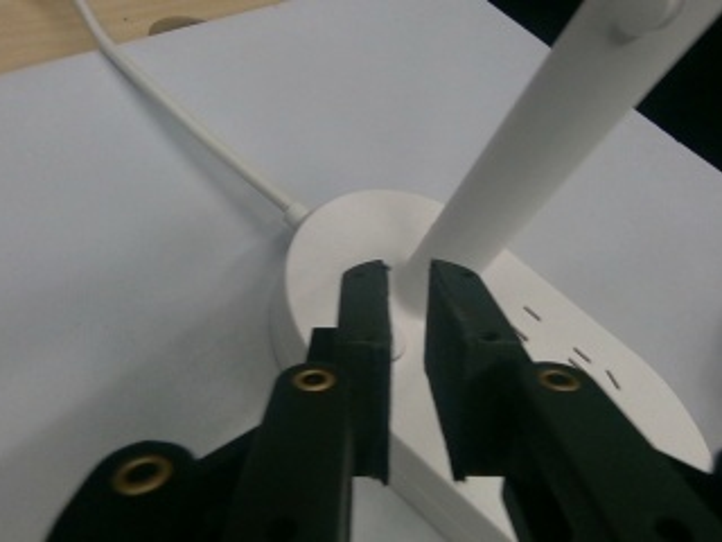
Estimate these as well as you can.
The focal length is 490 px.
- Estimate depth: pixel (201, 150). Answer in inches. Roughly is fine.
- 9 in from the camera.
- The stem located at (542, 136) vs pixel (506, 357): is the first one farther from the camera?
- yes
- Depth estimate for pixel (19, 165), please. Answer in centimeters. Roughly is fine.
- Depth: 19 cm.
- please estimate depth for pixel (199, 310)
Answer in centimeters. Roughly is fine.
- 18 cm from the camera.
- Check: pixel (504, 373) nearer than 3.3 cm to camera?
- no
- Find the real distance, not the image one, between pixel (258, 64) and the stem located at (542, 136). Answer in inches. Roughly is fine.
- I'd say 8 in.
